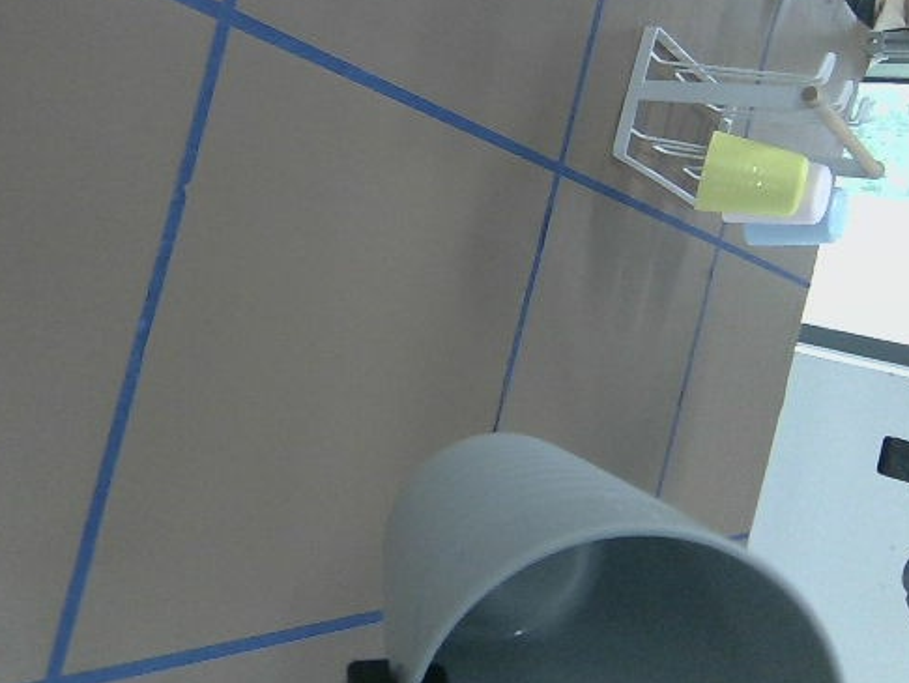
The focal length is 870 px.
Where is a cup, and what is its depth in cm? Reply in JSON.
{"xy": [582, 607], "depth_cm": 23.1}
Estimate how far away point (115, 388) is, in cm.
49.0
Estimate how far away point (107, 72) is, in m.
0.46
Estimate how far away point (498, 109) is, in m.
0.70
